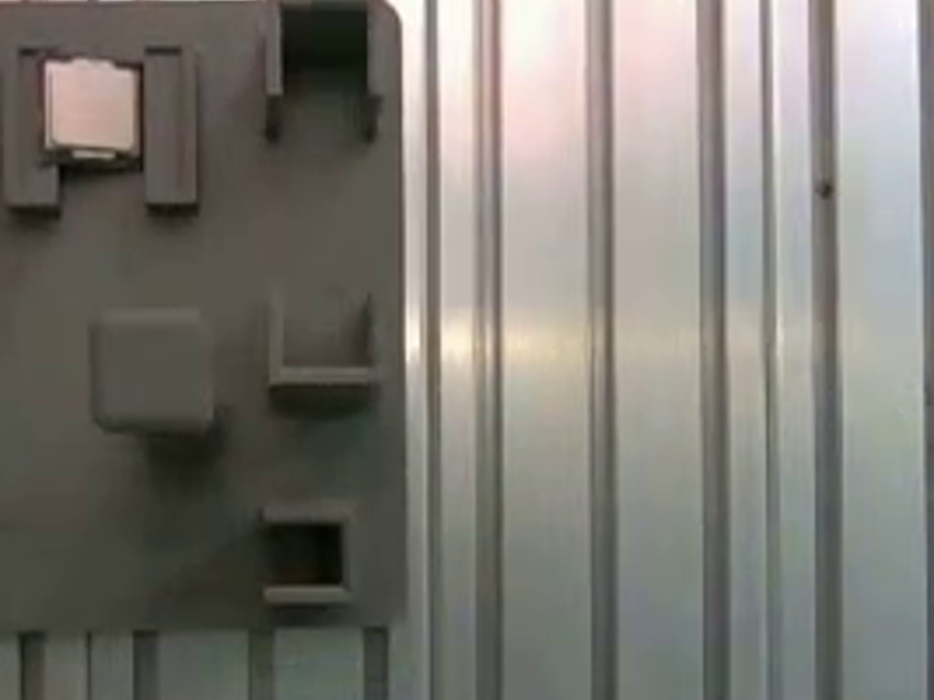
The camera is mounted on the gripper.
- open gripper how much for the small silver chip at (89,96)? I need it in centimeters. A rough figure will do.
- 3 cm, roughly.
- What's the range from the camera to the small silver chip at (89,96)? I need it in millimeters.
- Roughly 471 mm from the viewpoint.
